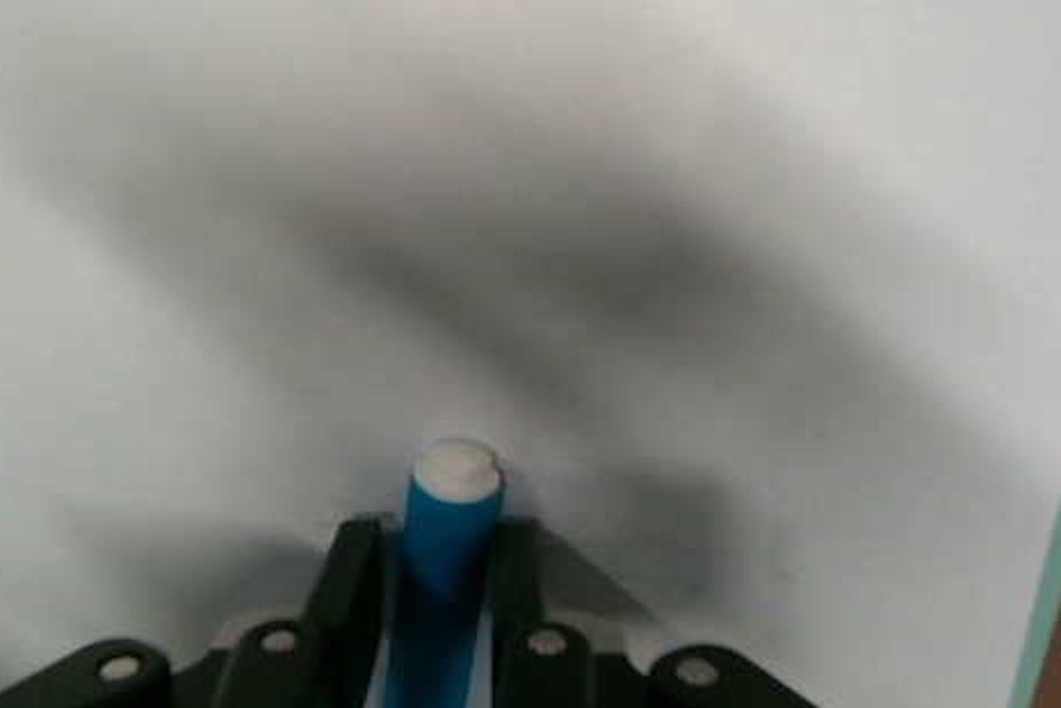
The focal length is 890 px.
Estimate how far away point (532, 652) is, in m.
0.116
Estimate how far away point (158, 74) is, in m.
0.152
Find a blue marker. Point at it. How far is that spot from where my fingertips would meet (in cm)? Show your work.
Where the fingertips would meet: at (442, 581), depth ≈ 16.4 cm
Blue marker: at (446, 610), depth ≈ 15.3 cm
Forward = object depth - fingertip depth = 15.3 - 16.4 = -1.1 cm
Right of the fingertips ≈ 0.1 cm
Down from the fingertips ≈ 0.1 cm
Total distance = √(forward² + right² + down²) = √((-1.1)² + 0.1² + 0.1²) = 1.1 cm
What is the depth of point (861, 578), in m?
0.159
